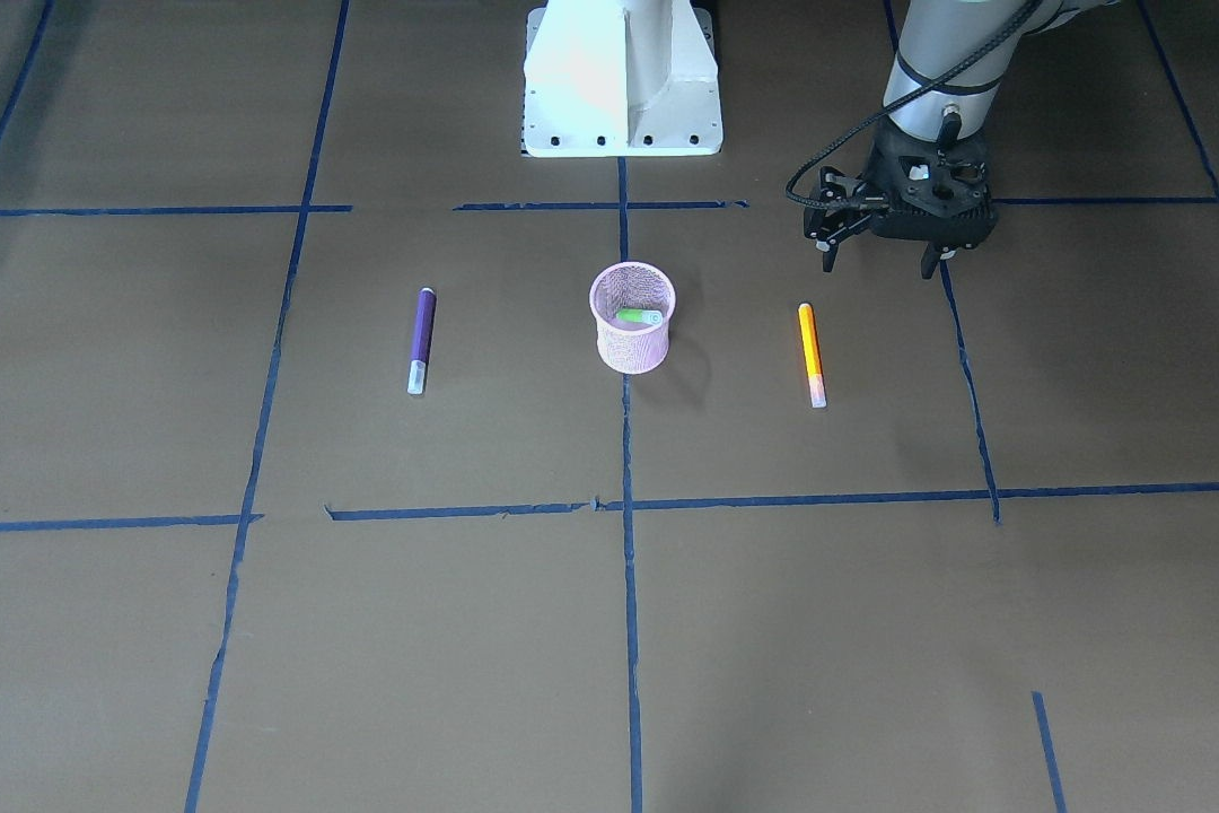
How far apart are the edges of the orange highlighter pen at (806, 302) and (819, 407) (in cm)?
13.2
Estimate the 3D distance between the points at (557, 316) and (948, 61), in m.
0.54
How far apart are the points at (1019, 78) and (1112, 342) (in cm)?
43.5
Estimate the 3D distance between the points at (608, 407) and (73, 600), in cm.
56.7
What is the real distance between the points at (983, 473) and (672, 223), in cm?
48.1
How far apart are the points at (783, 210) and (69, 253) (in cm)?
86.9
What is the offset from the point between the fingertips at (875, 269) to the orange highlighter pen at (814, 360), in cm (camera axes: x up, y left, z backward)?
-7.3, 2.5, -18.6
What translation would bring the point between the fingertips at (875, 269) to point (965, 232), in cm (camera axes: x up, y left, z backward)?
-0.7, -1.8, 18.1
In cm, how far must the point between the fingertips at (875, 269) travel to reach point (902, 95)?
20.3
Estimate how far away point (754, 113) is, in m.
1.07
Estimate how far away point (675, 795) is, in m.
0.72
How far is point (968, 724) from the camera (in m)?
0.76
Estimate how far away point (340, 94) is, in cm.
105.1
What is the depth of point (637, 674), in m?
0.76
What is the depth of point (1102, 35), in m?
1.17
